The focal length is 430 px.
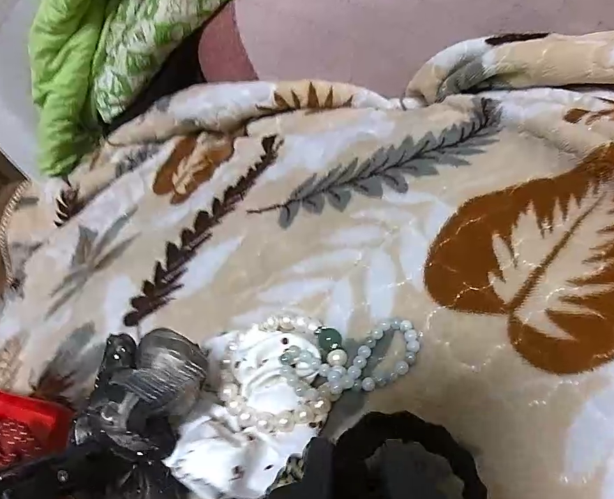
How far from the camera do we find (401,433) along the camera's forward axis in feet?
0.433

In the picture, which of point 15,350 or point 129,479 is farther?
point 15,350

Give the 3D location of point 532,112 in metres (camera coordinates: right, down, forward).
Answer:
(0.141, -0.096, 0.242)

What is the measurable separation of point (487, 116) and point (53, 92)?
0.591 metres

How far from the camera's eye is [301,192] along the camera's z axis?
31.6cm

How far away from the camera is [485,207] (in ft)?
0.717

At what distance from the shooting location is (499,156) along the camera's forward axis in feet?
0.800

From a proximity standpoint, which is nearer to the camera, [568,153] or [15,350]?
[568,153]

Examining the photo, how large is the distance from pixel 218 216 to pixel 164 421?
0.217 meters

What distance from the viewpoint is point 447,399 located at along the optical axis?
0.158 meters

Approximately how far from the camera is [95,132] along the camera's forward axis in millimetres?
634

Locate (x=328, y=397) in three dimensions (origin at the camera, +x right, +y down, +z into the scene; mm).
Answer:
(9, 67, 185)

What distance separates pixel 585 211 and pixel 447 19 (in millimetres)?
238

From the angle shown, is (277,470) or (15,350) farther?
(15,350)

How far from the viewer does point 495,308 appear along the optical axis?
176 millimetres

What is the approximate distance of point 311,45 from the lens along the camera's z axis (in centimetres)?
39.6

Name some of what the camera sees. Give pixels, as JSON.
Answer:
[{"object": "black hair tie", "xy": [414, 451]}]

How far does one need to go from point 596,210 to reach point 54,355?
44.2cm
